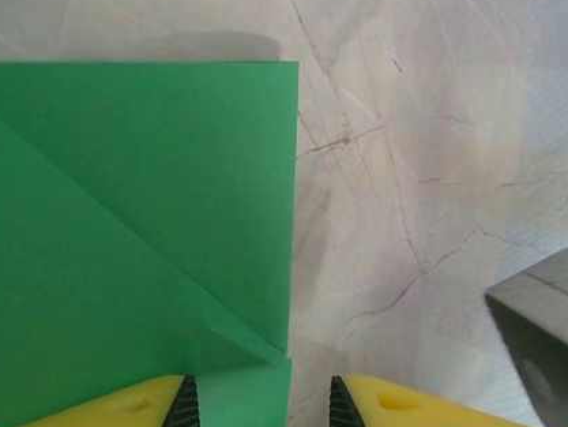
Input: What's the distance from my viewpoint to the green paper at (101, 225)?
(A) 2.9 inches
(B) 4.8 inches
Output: A
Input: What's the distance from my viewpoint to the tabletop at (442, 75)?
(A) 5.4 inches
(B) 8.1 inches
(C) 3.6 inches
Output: A
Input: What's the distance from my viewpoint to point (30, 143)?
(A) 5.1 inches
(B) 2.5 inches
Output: B
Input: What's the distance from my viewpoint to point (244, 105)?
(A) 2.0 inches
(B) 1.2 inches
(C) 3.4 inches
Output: C
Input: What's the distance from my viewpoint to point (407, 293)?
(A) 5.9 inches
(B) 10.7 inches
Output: A
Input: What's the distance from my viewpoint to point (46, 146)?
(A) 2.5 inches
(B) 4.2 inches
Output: A
